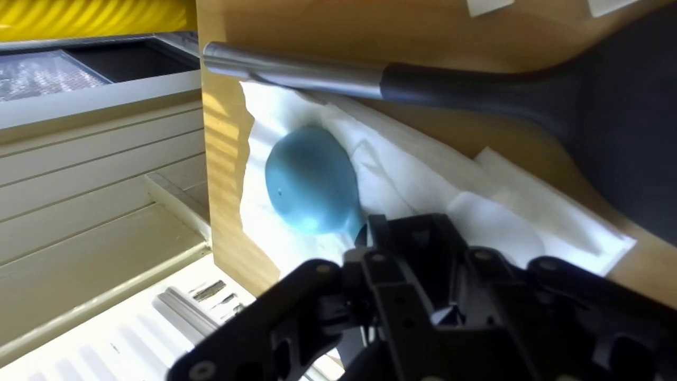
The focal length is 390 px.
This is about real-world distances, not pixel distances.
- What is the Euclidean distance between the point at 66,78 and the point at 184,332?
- Around 1223 mm.
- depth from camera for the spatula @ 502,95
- Around 173 mm.
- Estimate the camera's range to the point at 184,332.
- Around 424 mm.
